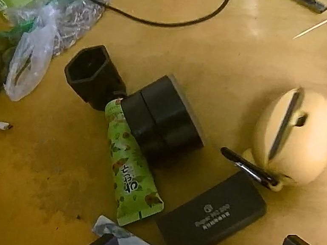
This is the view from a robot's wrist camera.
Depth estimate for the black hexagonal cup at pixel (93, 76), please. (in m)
It's 0.219 m away.
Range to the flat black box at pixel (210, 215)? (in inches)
Roughly 7.5 in from the viewpoint.
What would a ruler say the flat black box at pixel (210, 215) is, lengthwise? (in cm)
I'd put the flat black box at pixel (210, 215) at 6.7 cm.
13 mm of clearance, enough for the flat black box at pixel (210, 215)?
No
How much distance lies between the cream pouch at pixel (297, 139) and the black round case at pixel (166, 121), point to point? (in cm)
It comes to 7.8 cm.
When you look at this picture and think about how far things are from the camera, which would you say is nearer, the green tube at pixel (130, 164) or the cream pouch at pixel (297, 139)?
That's the cream pouch.
